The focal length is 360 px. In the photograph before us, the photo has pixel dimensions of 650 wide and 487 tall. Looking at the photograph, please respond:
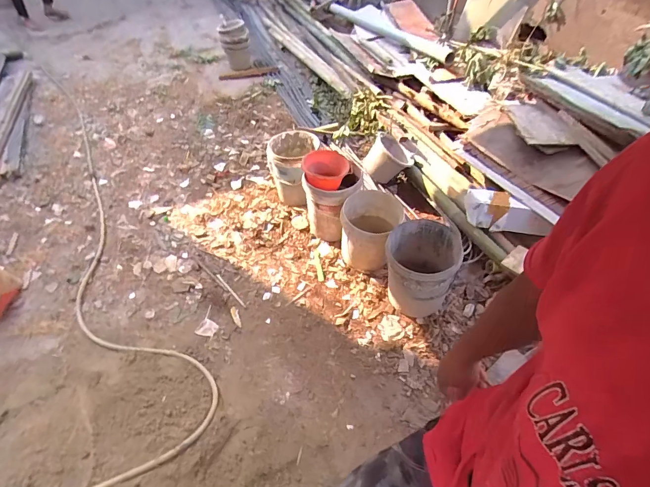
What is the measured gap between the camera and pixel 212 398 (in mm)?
1421

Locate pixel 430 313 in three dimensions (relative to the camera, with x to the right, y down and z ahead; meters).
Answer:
(0.487, 0.324, 1.678)

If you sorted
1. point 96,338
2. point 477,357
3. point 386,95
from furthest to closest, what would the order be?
point 386,95, point 96,338, point 477,357

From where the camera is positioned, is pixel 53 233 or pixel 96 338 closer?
pixel 96 338

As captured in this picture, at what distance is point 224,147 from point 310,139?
80.5cm

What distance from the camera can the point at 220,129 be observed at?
269.8 cm

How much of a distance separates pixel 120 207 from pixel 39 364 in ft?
3.282

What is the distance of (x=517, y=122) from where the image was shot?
213.8 cm

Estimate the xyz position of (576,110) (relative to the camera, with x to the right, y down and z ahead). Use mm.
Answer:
(1403, -741, 2020)

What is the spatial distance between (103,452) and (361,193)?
1392mm

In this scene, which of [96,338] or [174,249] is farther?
[174,249]

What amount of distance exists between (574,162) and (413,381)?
4.640ft

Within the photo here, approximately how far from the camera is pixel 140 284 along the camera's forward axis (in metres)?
1.853

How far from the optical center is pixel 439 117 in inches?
103.42

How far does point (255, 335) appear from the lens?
1.647 meters

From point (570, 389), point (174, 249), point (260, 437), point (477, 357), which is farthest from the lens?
point (174, 249)

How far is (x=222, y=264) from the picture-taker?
6.346 feet

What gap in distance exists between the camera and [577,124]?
201.7 cm

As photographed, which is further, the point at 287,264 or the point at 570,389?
the point at 287,264

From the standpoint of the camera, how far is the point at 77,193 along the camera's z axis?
228.9cm

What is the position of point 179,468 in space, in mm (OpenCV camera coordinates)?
(-459, 712, 1144)

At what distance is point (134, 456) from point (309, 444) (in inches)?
22.83

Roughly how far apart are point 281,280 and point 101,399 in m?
0.879
